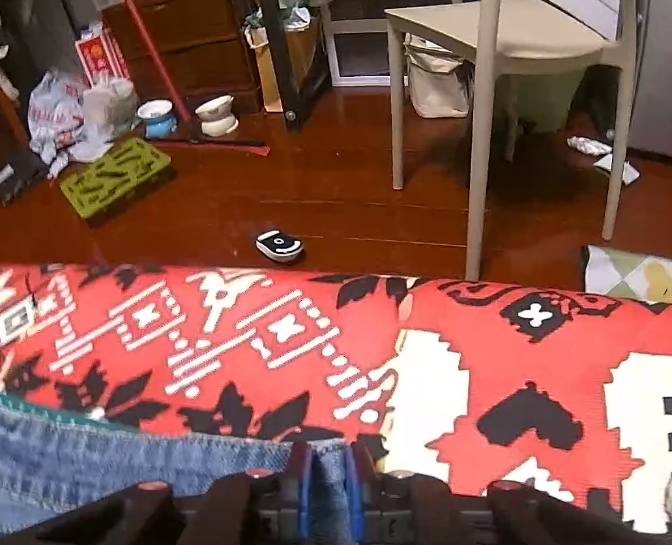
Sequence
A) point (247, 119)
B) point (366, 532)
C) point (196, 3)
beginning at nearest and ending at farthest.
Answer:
point (366, 532), point (196, 3), point (247, 119)

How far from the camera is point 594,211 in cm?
101.3

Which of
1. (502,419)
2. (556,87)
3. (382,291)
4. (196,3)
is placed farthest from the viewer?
(196,3)

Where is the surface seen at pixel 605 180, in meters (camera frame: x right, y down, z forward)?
(0.680, -0.252, 1.086)

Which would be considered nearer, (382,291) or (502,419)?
(502,419)

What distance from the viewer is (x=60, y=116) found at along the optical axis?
164.5cm

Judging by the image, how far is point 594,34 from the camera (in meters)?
0.704

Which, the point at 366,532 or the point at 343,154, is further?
the point at 343,154

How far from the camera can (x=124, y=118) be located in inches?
62.34

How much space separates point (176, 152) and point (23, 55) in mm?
956

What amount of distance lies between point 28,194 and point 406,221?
52.43 inches

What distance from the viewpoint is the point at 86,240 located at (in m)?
1.194

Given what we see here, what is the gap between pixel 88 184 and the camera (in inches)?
51.14

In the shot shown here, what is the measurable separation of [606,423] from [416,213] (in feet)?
3.091

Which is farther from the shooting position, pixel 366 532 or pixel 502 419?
pixel 502 419

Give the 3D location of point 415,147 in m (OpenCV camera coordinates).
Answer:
(0.215, -0.343, 1.282)

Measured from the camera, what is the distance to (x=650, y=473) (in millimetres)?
148

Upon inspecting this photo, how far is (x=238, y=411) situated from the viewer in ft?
0.651

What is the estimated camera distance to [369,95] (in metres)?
1.542

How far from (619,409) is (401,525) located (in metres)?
0.137

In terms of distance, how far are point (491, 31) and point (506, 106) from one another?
1.961 feet

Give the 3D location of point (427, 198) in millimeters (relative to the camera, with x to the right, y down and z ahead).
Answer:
(213, -177, 1120)

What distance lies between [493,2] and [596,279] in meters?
0.534
